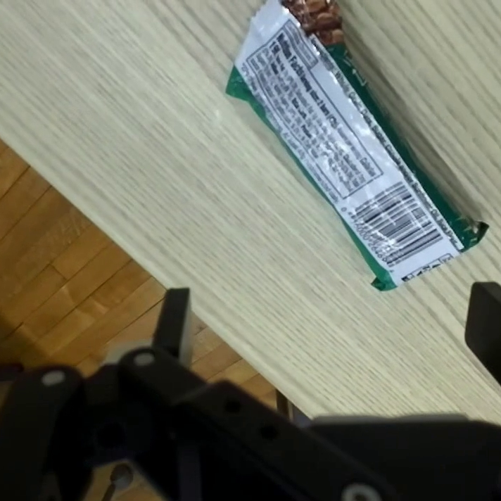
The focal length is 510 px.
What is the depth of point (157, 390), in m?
0.10
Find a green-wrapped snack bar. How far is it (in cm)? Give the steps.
Location: (345, 152)
Opposite edges: (248, 30), (438, 265)
Apparent size = √((438 - 248)² + (265 - 30)²) = 302 px
Real size ≈ 12.3 cm
Depth = focal length × real size / apparent size = 510 × 12.3 / 302 = 20.8 cm
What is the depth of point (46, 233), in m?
1.18
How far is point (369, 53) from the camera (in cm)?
20.4
